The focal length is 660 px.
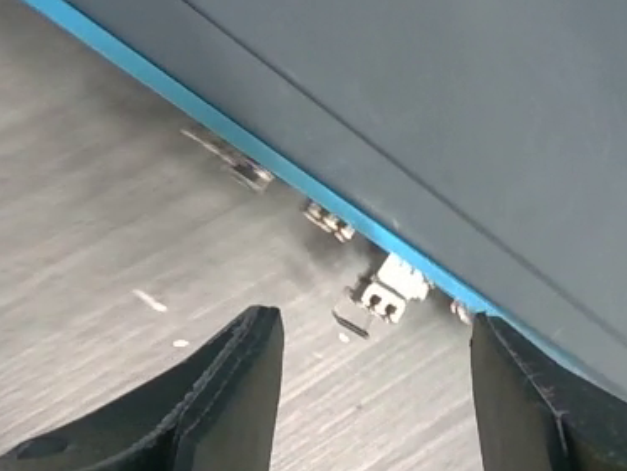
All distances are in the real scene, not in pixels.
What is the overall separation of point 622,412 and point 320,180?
0.104m

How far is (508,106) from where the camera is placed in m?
0.183

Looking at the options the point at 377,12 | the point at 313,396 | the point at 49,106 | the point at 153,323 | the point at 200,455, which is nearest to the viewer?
the point at 200,455

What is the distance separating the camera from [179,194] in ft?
0.678

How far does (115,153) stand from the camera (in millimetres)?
199

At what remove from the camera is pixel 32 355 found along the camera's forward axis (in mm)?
207

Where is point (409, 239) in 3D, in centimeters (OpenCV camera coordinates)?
(2.7, 0.1, 18.4)

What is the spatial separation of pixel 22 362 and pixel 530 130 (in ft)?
0.543

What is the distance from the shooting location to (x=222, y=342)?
12.2 centimetres

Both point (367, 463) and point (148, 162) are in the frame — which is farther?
point (367, 463)

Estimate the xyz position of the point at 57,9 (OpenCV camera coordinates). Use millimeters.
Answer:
(-53, -48, 146)

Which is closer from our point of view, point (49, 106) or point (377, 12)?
point (377, 12)

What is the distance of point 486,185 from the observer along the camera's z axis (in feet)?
0.613

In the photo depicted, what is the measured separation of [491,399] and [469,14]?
105 mm

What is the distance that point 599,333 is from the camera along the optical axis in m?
0.214

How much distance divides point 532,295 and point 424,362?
61 millimetres

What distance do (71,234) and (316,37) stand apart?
0.094 meters

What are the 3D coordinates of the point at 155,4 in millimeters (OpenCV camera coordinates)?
(-35, -51, 151)

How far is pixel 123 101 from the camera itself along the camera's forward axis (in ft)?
0.642

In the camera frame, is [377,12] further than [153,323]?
No

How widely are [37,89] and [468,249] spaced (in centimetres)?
12.8

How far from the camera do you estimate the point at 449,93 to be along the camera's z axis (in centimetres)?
17.6

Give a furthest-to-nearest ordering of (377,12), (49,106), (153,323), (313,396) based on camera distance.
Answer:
(313,396)
(153,323)
(49,106)
(377,12)
